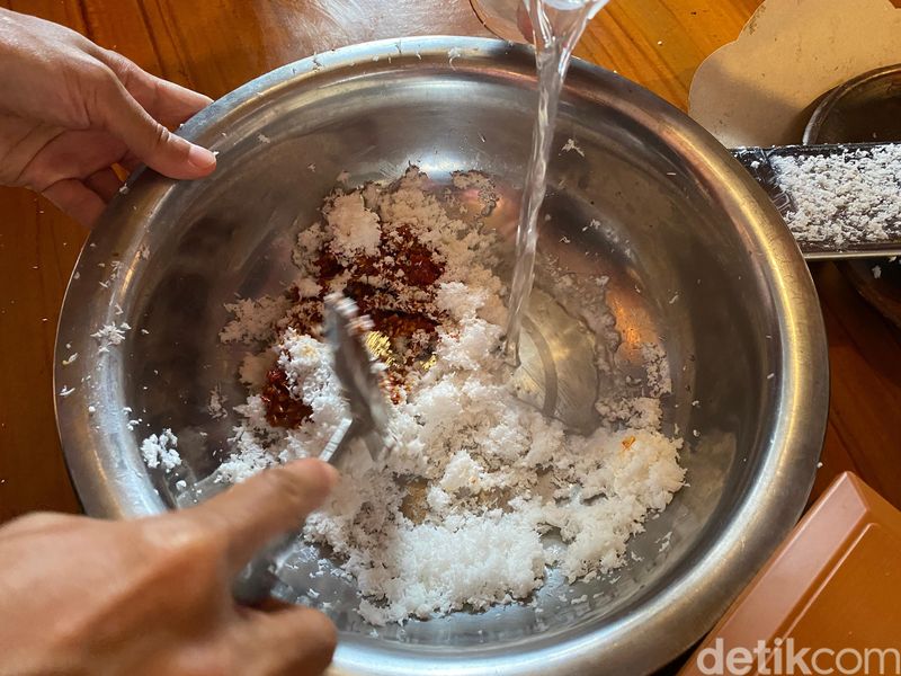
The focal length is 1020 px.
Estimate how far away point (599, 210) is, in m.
0.502
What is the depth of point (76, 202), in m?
0.477
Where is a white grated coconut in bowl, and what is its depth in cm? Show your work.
Position in the image: (443, 416)
Endpoints: (299, 236), (578, 578)
Apparent size = √((578 - 299)² + (578 - 236)²) = 441 px
Actual size ≈ 20.0 cm
Distance = focal length · actual size / apparent size = 1020 · 20.0 / 441 = 46.3 cm
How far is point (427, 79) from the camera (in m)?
0.476
